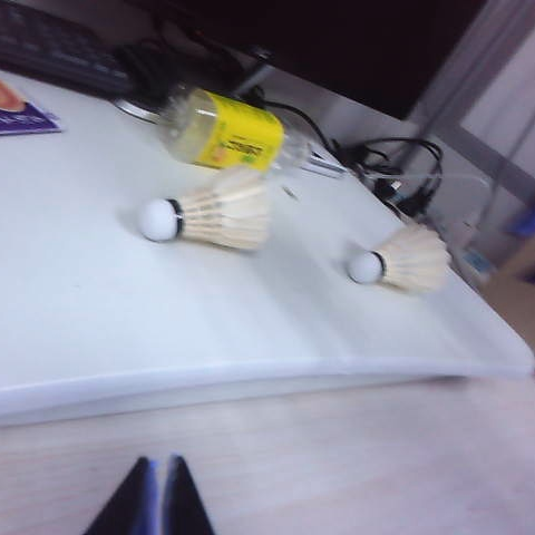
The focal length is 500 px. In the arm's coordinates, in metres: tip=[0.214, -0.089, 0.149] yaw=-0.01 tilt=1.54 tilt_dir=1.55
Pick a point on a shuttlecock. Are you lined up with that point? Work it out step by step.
Shuttlecock: pixel (410, 261)
Spot straight below the gripper: below the picture
Gap right in the picture ≈ 0.231 m
Gap up in the picture ≈ 0.338 m
Picture right, in the arm's axes = (cos(yaw), sin(yaw)) = (cos(-0.01), sin(-0.01)) = (1.000, -0.010)
Picture up, in the arm's axes = (-sin(yaw), cos(yaw)) = (0.010, 1.000)
Move = gap right * picture right + gap up * picture up = 0.231 * (1.000, -0.010) + 0.338 * (0.010, 1.000) = (0.234, 0.336) m
New position = tip + move = (0.214, -0.089) + (0.234, 0.336) = (0.448, 0.247) m
Distance to move = sqrt(0.234^2 + 0.336^2) = 0.409 m
Lined up (within 0.02 m)? 0.409 >= 0.02, so no
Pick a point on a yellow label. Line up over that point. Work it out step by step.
Yellow label: pixel (246, 134)
Spot straight below the gripper: below the picture
Gap right in the picture ≈ 0.054 m
Gap up in the picture ≈ 0.401 m
Picture right, in the arm's axes = (cos(yaw), sin(yaw)) = (cos(-0.01), sin(-0.01)) = (1.000, -0.010)
Picture up, in the arm's axes = (-sin(yaw), cos(yaw)) = (0.010, 1.000)
Move = gap right * picture right + gap up * picture up = 0.054 * (1.000, -0.010) + 0.401 * (0.010, 1.000) = (0.058, 0.400) m
New position = tip + move = (0.214, -0.089) + (0.058, 0.400) = (0.272, 0.311) m
Distance to move = sqrt(0.058^2 + 0.400^2) = 0.404 m
Already lined up (within 0.02 m)? 0.404 >= 0.02, so no
